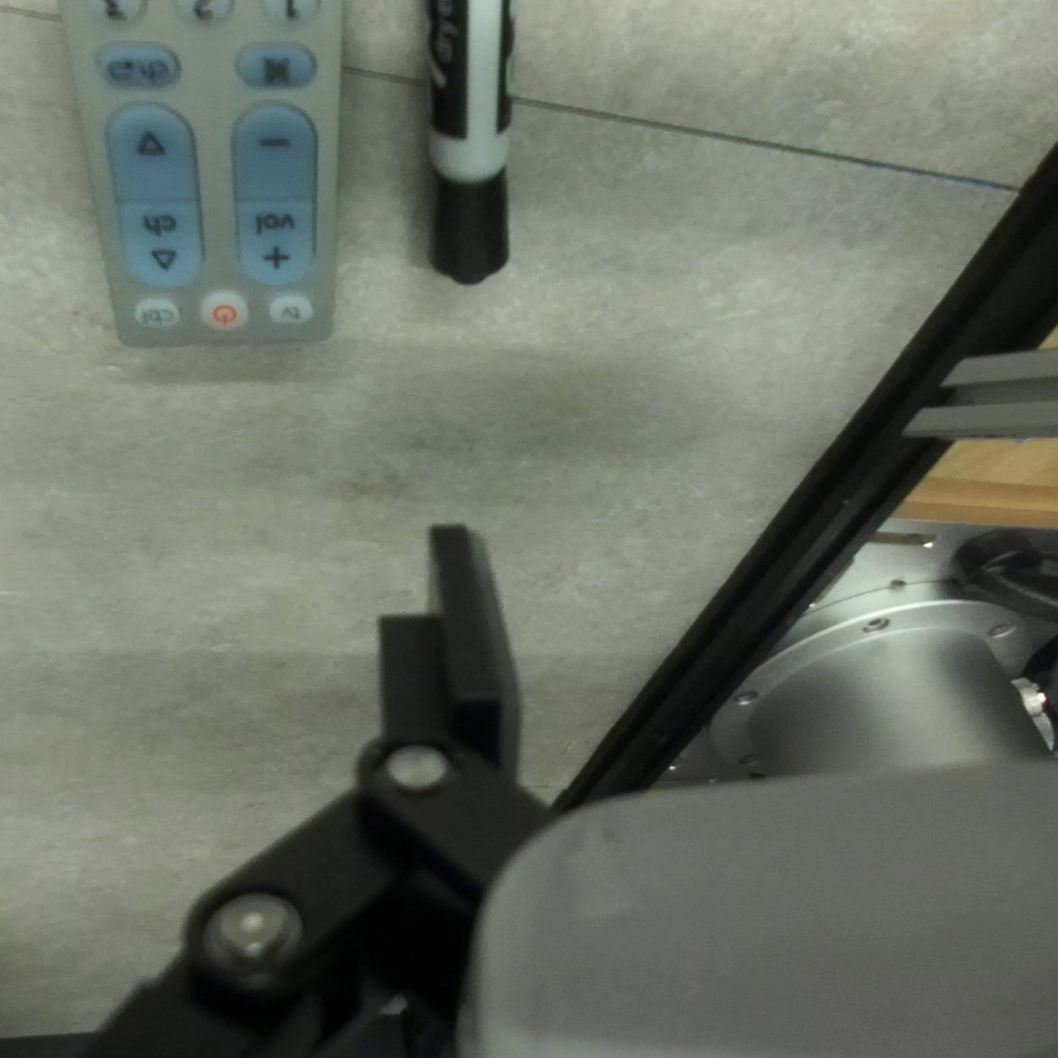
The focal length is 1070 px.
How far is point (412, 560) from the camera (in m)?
0.336
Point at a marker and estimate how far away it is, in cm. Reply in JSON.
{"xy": [471, 150], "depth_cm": 21.0}
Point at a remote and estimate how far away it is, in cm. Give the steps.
Position in the image: (213, 200)
Opposite edges: (89, 173), (336, 173)
Size in pixels = 336 - 89 = 247 px
Real size: about 4.6 cm
Depth = focal length * real size / size in pixels = 1070 * 4.6 / 247 = 19.9 cm
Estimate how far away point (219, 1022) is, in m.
0.090
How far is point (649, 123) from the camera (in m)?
0.229
